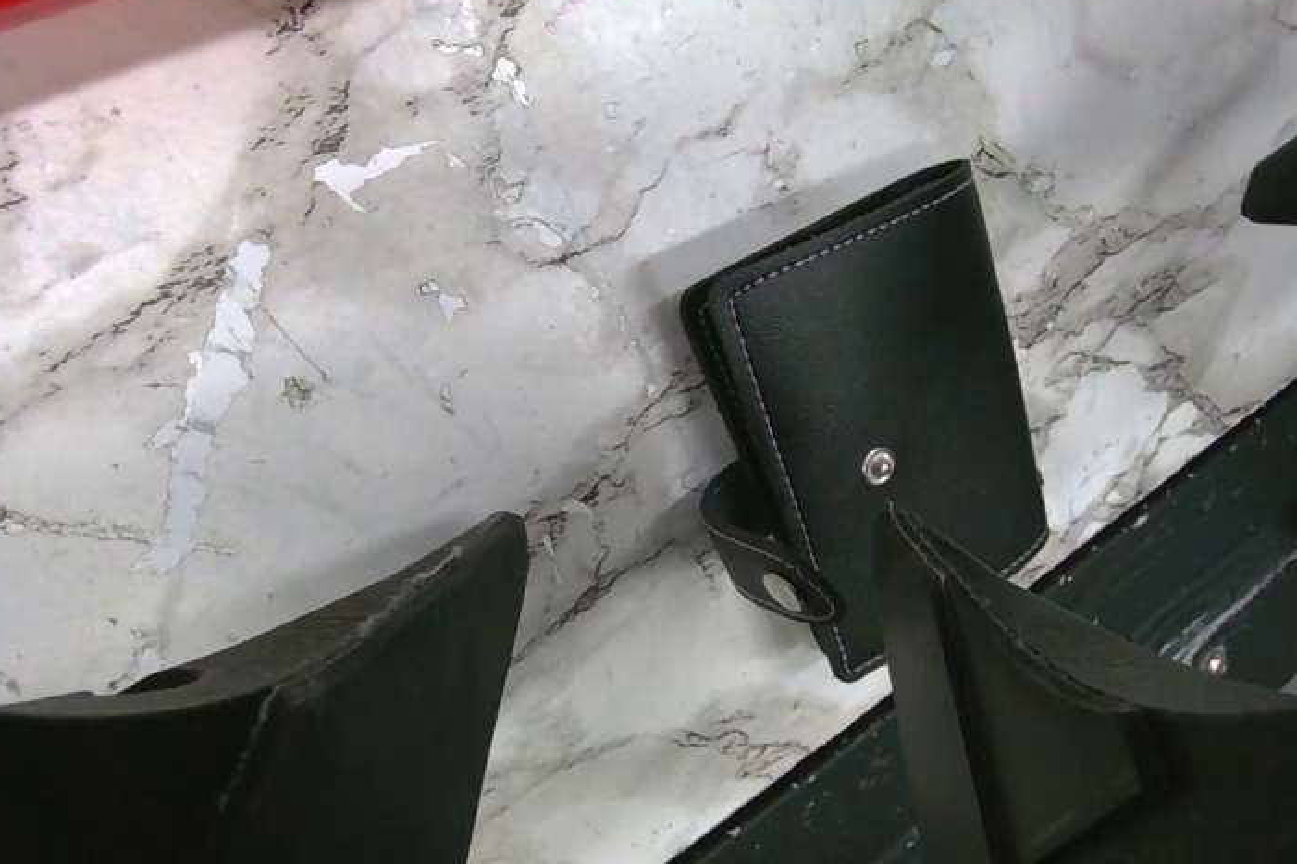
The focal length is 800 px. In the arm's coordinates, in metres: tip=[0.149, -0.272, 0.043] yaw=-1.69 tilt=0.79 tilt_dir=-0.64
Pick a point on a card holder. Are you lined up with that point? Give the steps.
Card holder: pixel (852, 341)
Spot straight below the gripper: (642, 487)
Gap right in the picture ≈ 0.040 m
Gap up in the picture ≈ 0.033 m
Picture right, in the arm's axes = (cos(yaw), sin(yaw)) = (cos(-1.69), sin(-1.69)) = (-0.119, -0.993)
Picture up, in the arm's axes = (-sin(yaw), cos(yaw)) = (0.993, -0.119)
Move = gap right × picture right + gap up × picture up = 0.040 × (-0.119, -0.993) + 0.033 × (0.993, -0.119) = (0.028, -0.044) m
New position = tip + move = (0.149, -0.272) + (0.028, -0.044) = (0.177, -0.316) m
Length of the move = √(0.028² + (-0.044)²) = 0.052 m
Lined up (within 0.02 m)? 0.052 ≥ 0.02, so no
